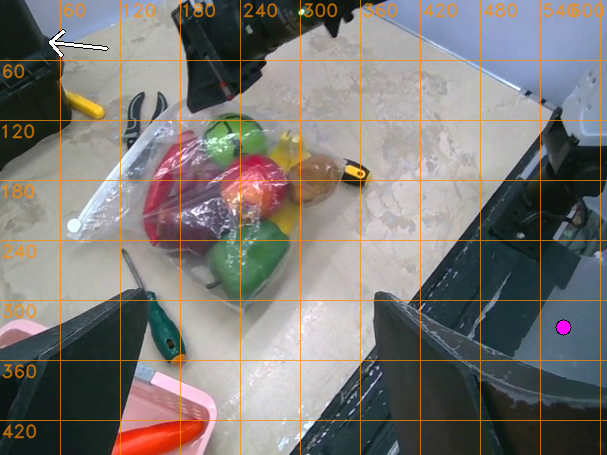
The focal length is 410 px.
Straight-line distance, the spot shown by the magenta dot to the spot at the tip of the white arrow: 73 cm.
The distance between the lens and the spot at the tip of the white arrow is 50 cm.
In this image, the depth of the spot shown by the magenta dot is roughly 50 cm.
